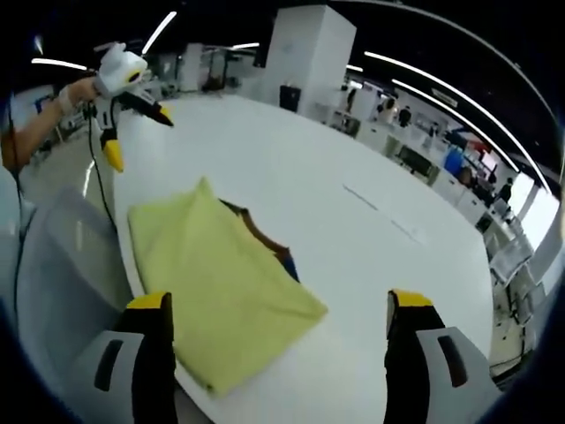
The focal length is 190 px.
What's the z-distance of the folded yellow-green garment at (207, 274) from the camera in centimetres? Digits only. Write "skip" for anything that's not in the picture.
25.5

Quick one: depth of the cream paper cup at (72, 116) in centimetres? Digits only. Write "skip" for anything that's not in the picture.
skip

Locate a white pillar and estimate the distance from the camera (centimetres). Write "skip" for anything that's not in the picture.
(305, 53), 206.1 cm

